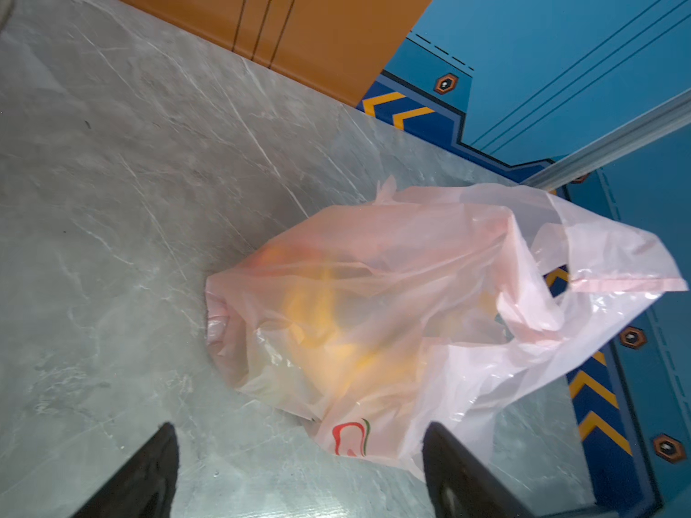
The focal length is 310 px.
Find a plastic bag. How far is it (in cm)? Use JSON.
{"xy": [396, 303], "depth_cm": 22.9}
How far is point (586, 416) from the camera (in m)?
0.70
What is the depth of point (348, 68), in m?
0.60
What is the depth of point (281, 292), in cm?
30.1
